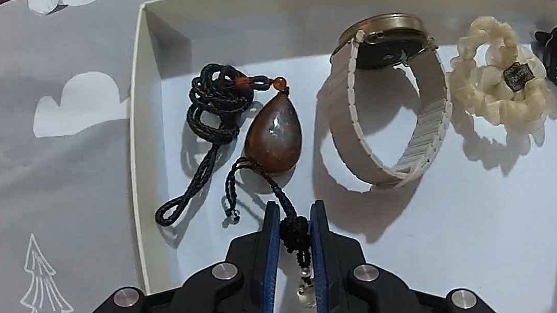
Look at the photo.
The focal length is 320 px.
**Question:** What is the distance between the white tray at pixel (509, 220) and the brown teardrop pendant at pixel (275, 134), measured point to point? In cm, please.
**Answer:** 13.3 cm.

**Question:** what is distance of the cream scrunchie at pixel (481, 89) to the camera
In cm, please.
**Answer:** 14.9 cm.

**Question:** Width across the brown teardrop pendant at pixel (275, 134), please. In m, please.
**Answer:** 0.023 m.

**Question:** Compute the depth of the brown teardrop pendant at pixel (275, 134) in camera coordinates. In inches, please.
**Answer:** 5.2 in.

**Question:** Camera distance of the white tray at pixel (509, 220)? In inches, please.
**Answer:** 5.5 in.

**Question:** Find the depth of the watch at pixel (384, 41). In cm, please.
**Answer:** 12.9 cm.

